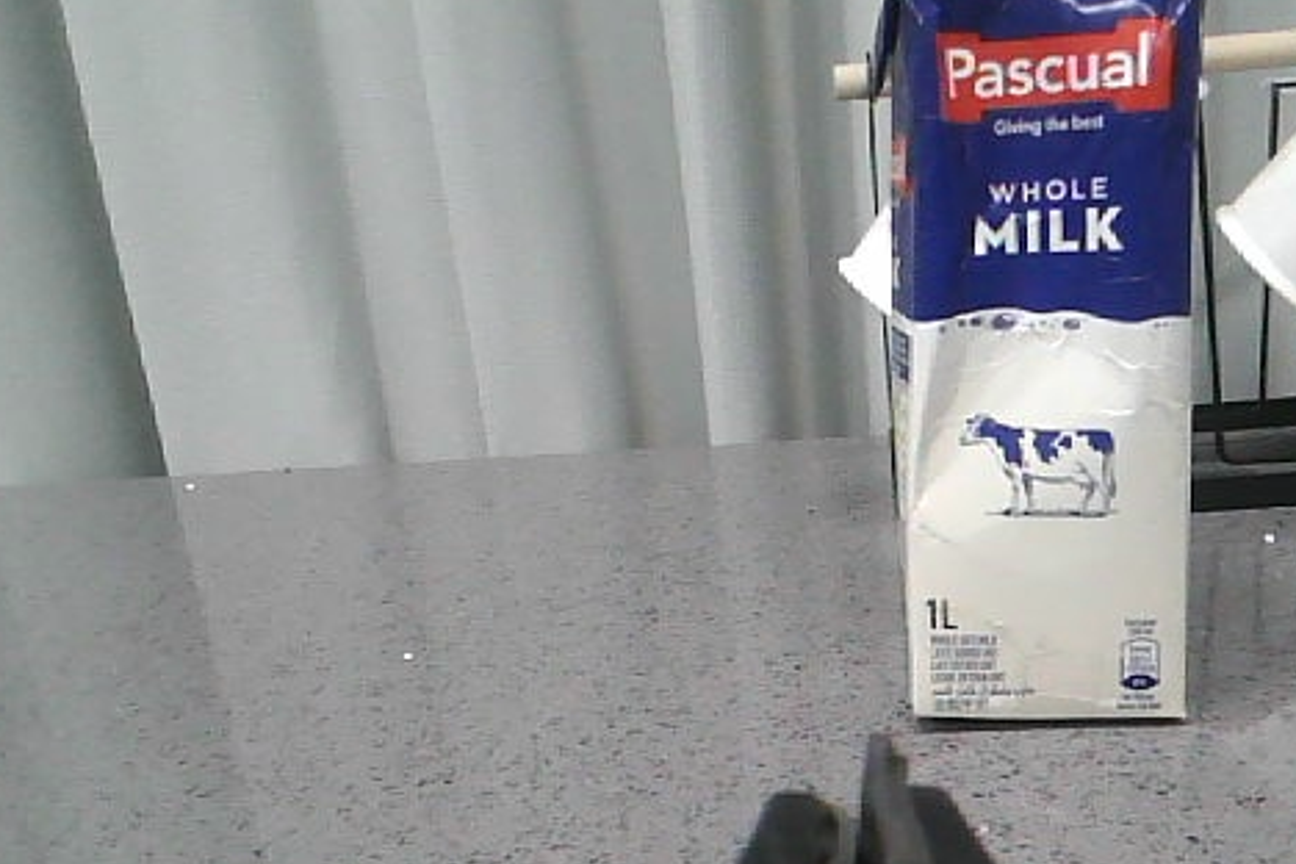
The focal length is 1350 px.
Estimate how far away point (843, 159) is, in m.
0.680
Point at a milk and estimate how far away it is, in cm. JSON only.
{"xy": [1048, 84], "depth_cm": 31.6}
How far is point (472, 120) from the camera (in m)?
0.668
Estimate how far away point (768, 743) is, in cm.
37.6
